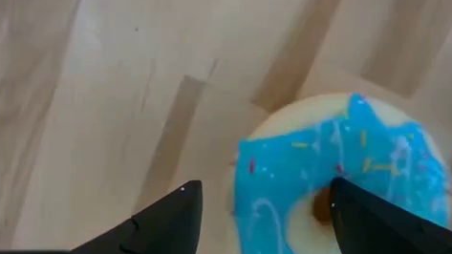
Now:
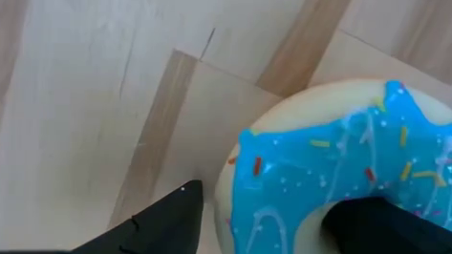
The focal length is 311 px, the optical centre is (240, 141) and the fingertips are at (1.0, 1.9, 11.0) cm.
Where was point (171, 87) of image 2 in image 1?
[183, 104]
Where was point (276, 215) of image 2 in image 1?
[269, 204]
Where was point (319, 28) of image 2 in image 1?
[300, 58]
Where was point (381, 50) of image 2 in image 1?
[350, 72]
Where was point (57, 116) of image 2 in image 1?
[90, 129]
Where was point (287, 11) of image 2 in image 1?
[271, 47]
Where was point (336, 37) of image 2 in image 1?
[315, 64]
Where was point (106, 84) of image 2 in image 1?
[131, 103]
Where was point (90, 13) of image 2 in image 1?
[119, 48]
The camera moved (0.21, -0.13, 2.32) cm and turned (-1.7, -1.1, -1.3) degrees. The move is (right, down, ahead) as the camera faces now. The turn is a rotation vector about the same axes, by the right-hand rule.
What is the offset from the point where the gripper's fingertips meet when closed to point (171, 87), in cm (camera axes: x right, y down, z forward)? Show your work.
In image 1: (183, 104)
Lens distortion: small
Corrected for the turn = (183, 104) rotated by (1.7, 1.1, 1.3) degrees = (190, 94)
Parallax in x = 190 - 171 = 19 px
Pixels from centre = 190 - 240 = -50 px
Depth = (focal length × move right - pixels from centre × move ahead) / parallax = (311 × 0.21 - (-50) × 2.32) / 19 = (65.31 - (-116)) / 19 = 181.31 / 19 = 9.5 cm
Right of the camera = (x - centre x) × depth / focal length = (171 - 240) × 9.5 / 311 = -2.1 cm
Down from the camera = (y - centre y) × depth / focal length = (87 - 141) × 9.5 / 311 = -1.6 cm
From the fingertips = (right, down, depth) - fingertips = (-2.1, -1.6, 9.5) - (1.0, 1.9, 11.0) = (-3.1, -3.5, -1.5) cm
Between the fingers? no
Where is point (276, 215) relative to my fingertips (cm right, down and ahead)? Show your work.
In image 1: (269, 204)
Lens distortion: small
Corrected for the turn = (269, 204) rotated by (1.7, 1.1, 1.3) degrees = (274, 195)
Parallax in y = 195 - 215 = -20 px
Pixels from centre = 195 - 141 = 54 px
Depth = (focal length × move down - pixels from centre × move ahead) / parallax = (311 × (-0.13) - 54 × 2.32) / (-20) = (-40.43 - 125.28) / (-20) = -165.71 / (-20) = 8.3 cm
Right of the camera = (x - centre x) × depth / focal length = (276 - 240) × 8.3 / 311 = 1.0 cm
Down from the camera = (y - centre y) × depth / focal length = (215 - 141) × 8.3 / 311 = 2.0 cm
From the fingertips = (right, down, depth) - fingertips = (1.0, 2.0, 8.3) - (1.0, 1.9, 11.0) = (0.0, 0.1, -2.7) cm
Between the fingers? maybe
